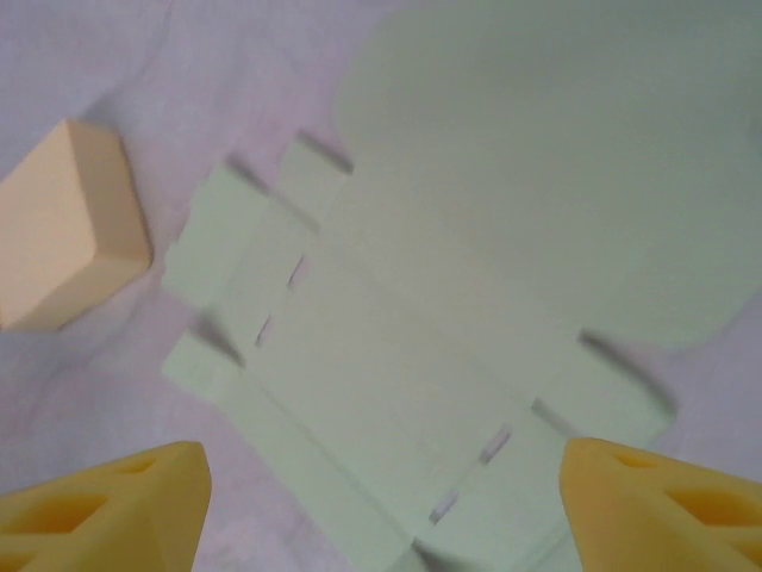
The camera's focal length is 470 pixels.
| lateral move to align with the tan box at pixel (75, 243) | Left by 8 inches. |
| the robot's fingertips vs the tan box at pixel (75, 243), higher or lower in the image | Lower. |
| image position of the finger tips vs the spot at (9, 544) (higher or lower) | Higher. |
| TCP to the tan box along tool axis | 9 inches. |
